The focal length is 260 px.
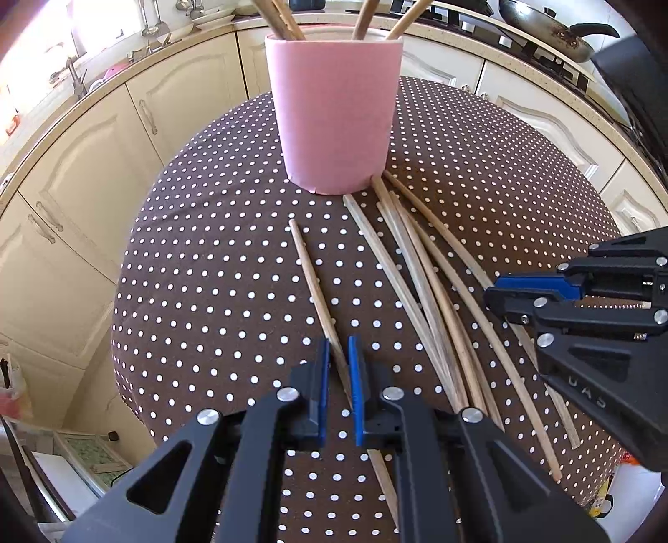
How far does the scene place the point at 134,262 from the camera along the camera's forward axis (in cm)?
15.6

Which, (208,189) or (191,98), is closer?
(208,189)

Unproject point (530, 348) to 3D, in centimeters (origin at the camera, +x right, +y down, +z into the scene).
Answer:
(12.6, 4.5, 12.7)

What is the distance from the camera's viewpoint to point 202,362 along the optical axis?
12.8 cm

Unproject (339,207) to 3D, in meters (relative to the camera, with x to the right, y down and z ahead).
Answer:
(0.002, -0.049, 0.172)

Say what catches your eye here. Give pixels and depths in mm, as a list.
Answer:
- lone chopstick (311, 278): 146 mm
- pink cup (334, 113): 117 mm
- polka-dot desk (201, 259): 157 mm

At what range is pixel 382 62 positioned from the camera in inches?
3.68

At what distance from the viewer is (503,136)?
0.24 m

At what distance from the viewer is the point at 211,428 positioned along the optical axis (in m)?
0.06

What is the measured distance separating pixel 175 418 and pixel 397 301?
0.15 m

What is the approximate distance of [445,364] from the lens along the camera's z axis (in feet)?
0.40

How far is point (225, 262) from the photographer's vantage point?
0.16 meters

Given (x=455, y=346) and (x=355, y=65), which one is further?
(x=455, y=346)

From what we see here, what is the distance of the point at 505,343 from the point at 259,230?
17.7cm

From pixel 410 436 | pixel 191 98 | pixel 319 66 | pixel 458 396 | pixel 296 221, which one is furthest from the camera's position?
pixel 191 98

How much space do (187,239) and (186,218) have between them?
22 millimetres

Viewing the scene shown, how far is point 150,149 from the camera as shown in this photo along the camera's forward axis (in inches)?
22.94

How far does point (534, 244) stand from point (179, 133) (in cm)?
96.5
